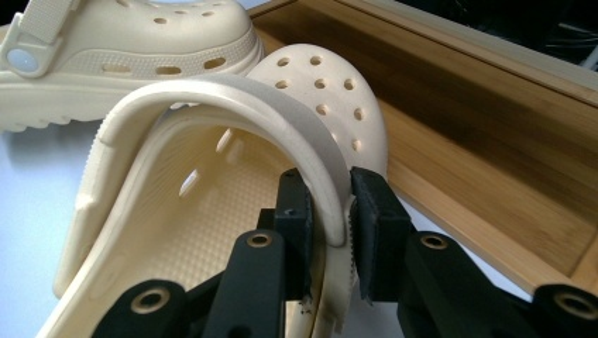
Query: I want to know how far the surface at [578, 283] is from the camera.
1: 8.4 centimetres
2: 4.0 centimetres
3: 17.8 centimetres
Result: 3
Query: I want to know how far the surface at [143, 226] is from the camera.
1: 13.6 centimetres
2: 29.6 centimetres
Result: 1
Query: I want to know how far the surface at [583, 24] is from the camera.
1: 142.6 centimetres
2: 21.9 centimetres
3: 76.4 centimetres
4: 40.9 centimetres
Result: 1
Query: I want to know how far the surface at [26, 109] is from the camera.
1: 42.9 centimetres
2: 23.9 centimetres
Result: 2
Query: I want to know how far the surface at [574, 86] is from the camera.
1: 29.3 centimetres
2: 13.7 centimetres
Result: 1
